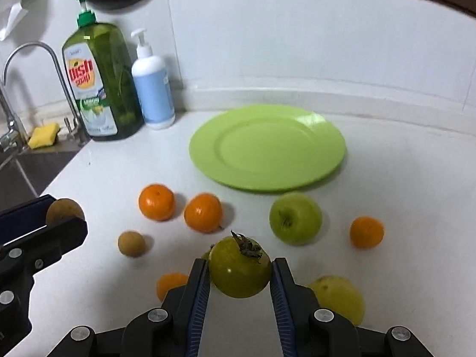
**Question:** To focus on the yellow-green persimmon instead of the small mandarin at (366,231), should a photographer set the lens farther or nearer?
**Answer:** Nearer

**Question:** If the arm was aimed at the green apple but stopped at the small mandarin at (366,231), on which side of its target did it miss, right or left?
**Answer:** Right

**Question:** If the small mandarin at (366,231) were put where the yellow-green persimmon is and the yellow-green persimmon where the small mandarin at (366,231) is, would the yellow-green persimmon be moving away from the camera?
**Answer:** Yes

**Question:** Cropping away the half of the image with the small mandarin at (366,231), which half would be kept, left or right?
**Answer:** Left

